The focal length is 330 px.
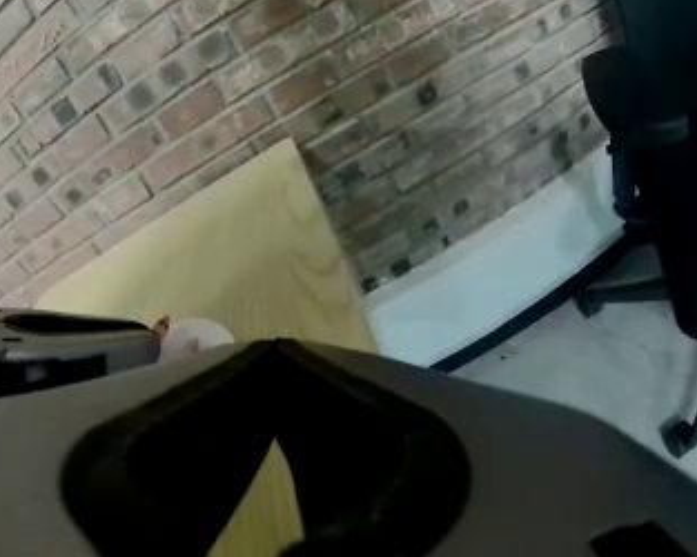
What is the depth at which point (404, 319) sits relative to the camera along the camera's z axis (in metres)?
0.783

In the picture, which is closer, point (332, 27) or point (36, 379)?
point (36, 379)

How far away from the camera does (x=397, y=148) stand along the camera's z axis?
55.6 centimetres

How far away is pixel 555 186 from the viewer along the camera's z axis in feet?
2.300

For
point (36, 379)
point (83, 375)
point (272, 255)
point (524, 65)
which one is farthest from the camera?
point (524, 65)

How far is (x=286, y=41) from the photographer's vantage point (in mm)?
400

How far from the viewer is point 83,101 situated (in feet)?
1.194

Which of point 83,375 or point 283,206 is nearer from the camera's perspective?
point 83,375

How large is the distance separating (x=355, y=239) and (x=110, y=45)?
54.6 centimetres

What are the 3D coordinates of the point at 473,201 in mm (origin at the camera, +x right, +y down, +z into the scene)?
(257, -145, 673)

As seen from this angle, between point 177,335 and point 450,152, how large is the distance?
0.552 meters

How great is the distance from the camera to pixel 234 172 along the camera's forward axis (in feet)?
1.590

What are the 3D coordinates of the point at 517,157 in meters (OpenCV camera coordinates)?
(0.352, -0.225, 0.638)

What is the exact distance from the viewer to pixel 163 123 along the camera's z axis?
1.397 feet

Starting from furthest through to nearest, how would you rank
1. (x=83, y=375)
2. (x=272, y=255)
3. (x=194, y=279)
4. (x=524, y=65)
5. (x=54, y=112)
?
(x=524, y=65) → (x=54, y=112) → (x=194, y=279) → (x=272, y=255) → (x=83, y=375)

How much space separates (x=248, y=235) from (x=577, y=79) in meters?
0.723

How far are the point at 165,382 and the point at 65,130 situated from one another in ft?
1.868

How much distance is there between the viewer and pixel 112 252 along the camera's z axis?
1.626 ft

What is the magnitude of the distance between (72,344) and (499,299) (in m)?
0.815

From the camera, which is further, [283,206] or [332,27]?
[332,27]

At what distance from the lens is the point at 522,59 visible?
51.1 centimetres

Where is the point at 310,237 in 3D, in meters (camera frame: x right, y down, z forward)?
(-0.028, -0.031, 0.257)

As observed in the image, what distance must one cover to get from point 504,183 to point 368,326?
61.9 centimetres
